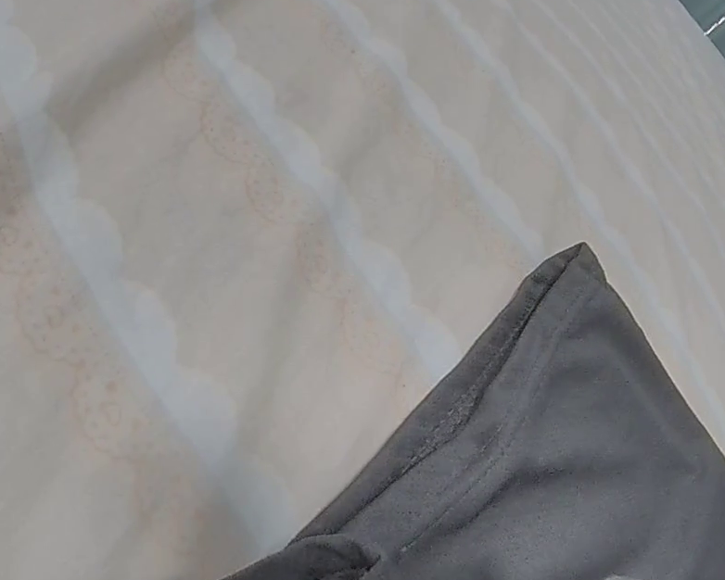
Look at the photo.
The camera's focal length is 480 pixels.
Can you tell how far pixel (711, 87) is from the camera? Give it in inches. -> about 24.1 inches
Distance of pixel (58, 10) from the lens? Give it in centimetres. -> about 15.0 centimetres
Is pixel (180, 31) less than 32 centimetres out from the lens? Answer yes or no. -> yes
